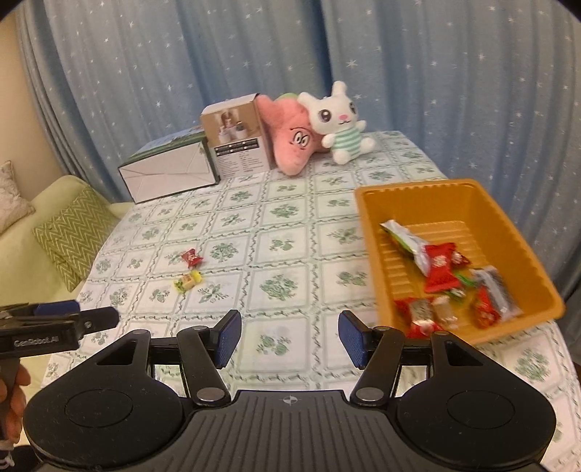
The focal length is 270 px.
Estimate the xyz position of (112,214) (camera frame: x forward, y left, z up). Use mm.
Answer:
(1185, 916, 195)

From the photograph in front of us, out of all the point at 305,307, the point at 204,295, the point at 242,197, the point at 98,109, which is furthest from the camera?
the point at 98,109

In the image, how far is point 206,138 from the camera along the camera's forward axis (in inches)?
23.30

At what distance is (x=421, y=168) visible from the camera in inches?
20.50

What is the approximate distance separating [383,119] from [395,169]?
275 mm

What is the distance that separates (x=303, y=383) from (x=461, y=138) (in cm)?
85.6

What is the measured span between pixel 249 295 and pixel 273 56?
71.9 centimetres

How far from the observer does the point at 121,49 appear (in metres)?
0.701

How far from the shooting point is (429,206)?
386 mm

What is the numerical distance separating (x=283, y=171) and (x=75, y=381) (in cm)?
58.2

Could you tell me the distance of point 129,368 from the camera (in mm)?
61

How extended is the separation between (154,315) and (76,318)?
0.750ft

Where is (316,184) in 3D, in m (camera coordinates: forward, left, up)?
(0.544, -0.055, 0.136)

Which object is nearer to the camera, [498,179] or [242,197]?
[242,197]

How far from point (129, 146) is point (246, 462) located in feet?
4.528

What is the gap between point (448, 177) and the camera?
2.648 ft

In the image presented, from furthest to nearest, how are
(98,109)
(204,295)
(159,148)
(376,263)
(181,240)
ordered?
(98,109) > (159,148) > (181,240) > (204,295) > (376,263)

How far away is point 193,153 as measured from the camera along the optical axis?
59.5 centimetres

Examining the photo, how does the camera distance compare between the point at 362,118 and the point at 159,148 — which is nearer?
the point at 159,148

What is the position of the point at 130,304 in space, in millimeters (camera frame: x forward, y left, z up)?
(403, 271, -90)

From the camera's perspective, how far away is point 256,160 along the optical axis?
62.9cm

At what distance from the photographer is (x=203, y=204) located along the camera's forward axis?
0.589m

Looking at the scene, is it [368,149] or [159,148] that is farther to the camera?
[159,148]
